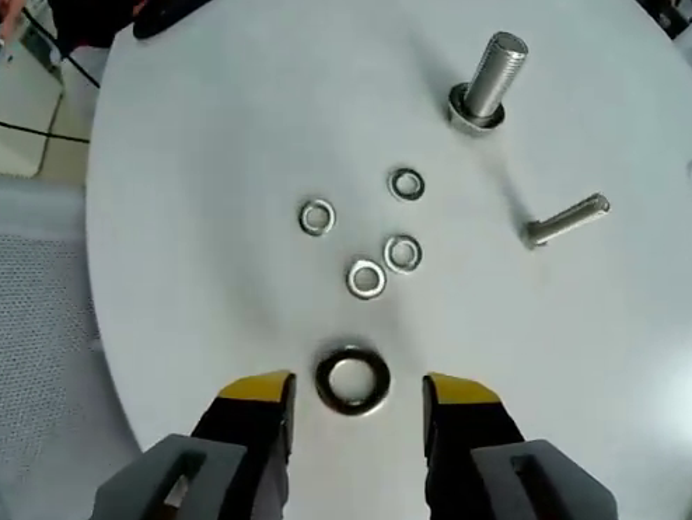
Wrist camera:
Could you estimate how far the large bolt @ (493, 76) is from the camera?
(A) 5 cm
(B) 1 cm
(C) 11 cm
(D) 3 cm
C
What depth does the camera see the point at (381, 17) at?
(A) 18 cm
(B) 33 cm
A
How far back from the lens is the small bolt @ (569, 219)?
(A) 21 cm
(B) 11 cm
B
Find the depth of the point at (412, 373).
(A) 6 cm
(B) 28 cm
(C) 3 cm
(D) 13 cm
D
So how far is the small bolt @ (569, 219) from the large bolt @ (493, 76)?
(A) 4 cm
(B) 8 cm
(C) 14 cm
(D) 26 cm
B
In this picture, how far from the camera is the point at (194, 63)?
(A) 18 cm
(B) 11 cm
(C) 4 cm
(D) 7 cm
A
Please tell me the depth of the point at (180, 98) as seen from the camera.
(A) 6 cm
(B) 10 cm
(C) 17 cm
C
